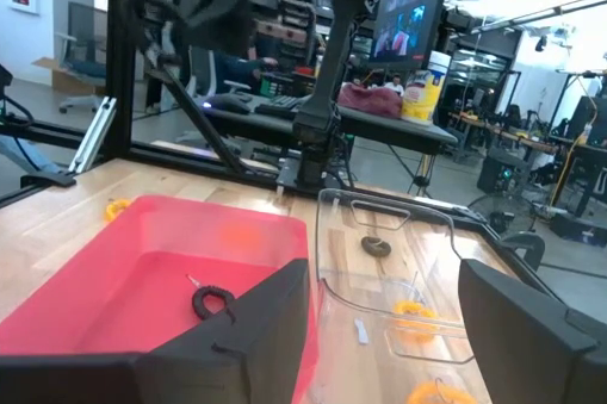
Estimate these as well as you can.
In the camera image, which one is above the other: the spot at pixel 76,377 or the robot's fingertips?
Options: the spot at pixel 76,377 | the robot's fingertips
the robot's fingertips
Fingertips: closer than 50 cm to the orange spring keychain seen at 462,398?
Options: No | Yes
Yes
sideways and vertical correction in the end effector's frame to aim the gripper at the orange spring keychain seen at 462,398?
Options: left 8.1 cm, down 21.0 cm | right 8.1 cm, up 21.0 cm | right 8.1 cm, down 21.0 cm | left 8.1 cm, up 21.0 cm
right 8.1 cm, down 21.0 cm
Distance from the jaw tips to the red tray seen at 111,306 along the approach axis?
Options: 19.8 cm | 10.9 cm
19.8 cm
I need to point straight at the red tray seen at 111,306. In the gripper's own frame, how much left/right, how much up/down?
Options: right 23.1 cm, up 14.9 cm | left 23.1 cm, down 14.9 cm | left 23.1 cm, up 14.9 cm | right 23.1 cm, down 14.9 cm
left 23.1 cm, down 14.9 cm
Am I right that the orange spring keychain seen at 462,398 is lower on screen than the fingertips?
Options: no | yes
yes
